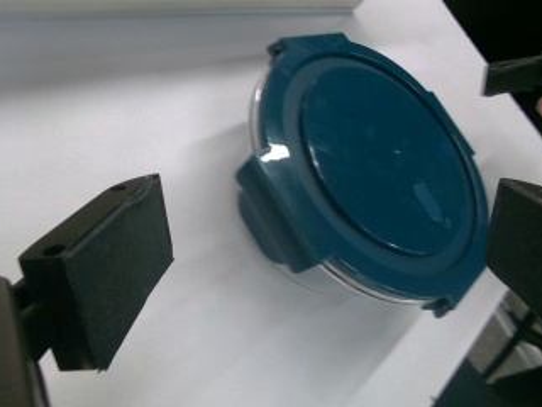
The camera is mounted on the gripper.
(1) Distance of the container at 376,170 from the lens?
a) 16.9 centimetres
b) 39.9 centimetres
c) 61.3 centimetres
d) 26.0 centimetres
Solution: a
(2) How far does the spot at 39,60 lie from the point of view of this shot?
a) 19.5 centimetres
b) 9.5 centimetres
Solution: a
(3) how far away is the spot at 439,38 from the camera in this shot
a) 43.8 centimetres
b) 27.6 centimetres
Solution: a
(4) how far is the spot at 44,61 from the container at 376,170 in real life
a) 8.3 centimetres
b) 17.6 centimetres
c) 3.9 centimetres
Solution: b
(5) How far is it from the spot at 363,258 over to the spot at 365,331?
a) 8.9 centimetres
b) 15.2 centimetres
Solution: a
